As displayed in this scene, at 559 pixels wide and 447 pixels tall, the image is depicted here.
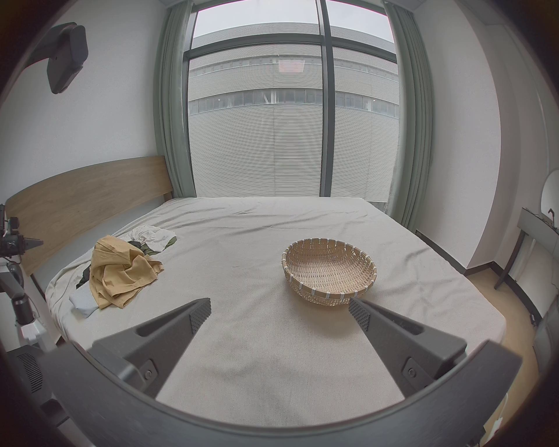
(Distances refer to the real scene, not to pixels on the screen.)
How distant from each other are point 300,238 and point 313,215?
321 mm

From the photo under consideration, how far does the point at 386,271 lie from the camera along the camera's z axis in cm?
44.5

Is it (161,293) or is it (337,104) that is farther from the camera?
(337,104)

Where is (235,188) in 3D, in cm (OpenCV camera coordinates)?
(-46.0, -36.9, 152.1)

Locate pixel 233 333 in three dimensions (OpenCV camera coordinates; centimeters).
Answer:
(-10.6, 25.0, 29.3)

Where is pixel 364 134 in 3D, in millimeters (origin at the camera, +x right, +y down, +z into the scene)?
(795, -830, 1164)

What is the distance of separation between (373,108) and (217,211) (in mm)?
1652

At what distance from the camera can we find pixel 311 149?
1368 mm

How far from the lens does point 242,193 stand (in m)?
1.536

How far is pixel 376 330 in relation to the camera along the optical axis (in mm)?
62

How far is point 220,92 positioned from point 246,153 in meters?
0.707

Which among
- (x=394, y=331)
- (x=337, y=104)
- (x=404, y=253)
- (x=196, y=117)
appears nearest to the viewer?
(x=394, y=331)

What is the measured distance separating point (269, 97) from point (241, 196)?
40.50 inches

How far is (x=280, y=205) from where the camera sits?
1150mm

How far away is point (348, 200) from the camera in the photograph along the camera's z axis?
1308mm

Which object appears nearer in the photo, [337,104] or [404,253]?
[404,253]

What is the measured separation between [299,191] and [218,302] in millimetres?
1332

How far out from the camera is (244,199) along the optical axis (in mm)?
1316

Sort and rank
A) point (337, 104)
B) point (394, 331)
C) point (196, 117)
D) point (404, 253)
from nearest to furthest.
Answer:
point (394, 331) < point (404, 253) < point (337, 104) < point (196, 117)

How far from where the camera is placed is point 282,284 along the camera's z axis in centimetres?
43.2

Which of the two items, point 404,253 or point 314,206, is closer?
point 404,253

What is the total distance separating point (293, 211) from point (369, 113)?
1.189 meters

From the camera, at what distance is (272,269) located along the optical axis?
0.498 meters
